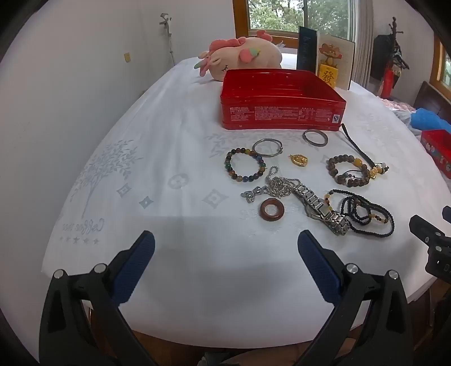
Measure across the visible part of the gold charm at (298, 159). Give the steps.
True size ≈ 3.0 cm
Edges: (289, 155), (307, 164)
Size in the image = √((307 − 289)² + (164 − 155)²) = 20 px
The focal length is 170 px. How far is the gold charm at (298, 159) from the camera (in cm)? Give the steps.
Distance = focal length × true size / size in the image = 170 × 3.0 / 20 = 25.5 cm
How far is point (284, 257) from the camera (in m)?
0.168
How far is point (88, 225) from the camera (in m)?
0.220
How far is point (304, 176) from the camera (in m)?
0.232
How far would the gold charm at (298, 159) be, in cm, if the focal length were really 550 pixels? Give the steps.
Distance = focal length × true size / size in the image = 550 × 3.0 / 20 = 82.5 cm
